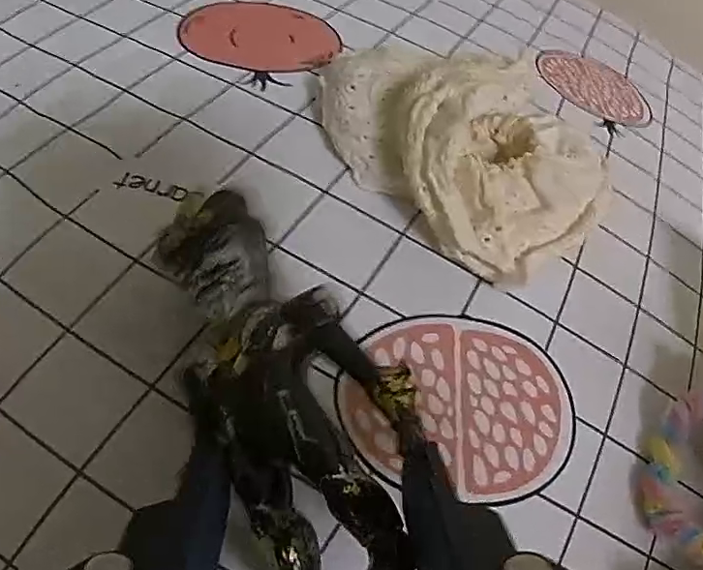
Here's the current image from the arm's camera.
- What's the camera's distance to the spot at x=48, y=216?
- 6.6 in
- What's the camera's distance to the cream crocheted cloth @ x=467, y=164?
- 7.0 in
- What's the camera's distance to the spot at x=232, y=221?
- 5.2 in
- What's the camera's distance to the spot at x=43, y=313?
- 5.9 in
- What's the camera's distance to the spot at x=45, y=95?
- 7.8 in
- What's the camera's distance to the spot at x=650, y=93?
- 12.2 in
